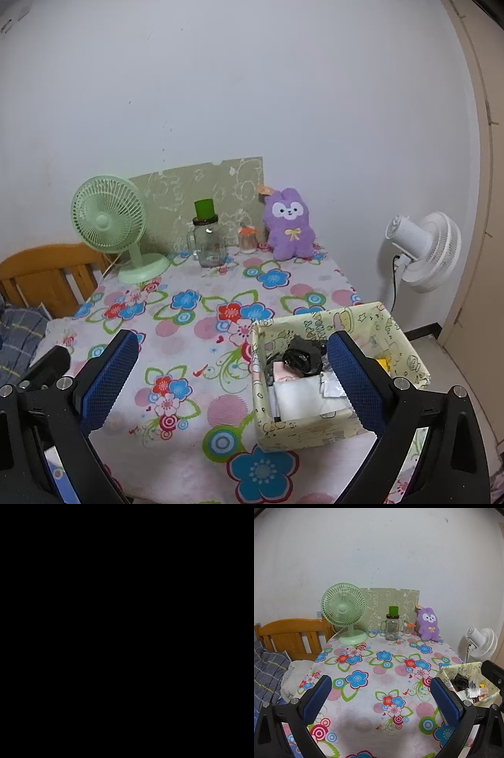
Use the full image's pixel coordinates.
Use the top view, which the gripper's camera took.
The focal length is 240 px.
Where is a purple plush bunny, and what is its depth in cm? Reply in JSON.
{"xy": [288, 225], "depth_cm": 63.8}
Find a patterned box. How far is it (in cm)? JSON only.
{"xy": [404, 341], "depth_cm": 22.5}
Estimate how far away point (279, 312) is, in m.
0.466
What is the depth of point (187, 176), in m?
0.696
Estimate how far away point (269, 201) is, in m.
0.684
